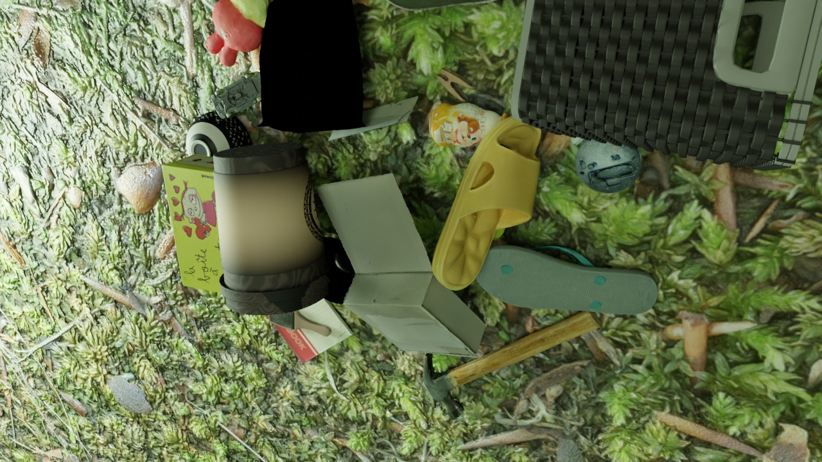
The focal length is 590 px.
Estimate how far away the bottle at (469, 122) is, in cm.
83.5
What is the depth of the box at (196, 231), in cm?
98.1
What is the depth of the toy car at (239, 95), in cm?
98.2
